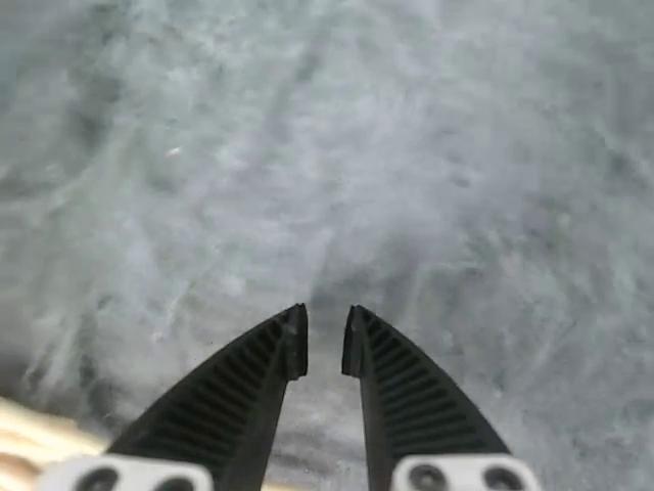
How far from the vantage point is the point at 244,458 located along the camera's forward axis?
0.083m

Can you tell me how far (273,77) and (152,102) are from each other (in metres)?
0.035

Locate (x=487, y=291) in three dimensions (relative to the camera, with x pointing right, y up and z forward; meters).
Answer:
(0.049, -0.015, 0.138)

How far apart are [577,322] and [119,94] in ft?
0.488

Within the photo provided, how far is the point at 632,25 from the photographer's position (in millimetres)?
126

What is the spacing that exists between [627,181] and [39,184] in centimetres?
16.8

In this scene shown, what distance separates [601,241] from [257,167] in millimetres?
102

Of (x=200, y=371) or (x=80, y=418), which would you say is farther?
(x=80, y=418)

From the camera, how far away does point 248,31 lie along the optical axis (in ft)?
0.421

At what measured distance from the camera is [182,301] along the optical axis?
0.139 m

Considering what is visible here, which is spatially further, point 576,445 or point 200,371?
point 576,445

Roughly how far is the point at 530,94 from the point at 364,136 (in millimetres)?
47

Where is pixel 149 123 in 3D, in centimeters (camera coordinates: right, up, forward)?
(-4.9, 3.3, 13.1)

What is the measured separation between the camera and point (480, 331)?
0.140 m

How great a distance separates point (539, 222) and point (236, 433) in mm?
101

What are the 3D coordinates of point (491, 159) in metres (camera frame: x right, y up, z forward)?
(0.048, 0.023, 0.132)

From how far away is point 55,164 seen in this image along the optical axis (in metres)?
0.133

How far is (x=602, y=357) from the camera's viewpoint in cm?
14.1

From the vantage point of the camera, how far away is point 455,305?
0.455ft

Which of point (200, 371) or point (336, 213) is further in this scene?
point (336, 213)

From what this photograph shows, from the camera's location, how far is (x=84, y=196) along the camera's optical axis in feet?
0.441
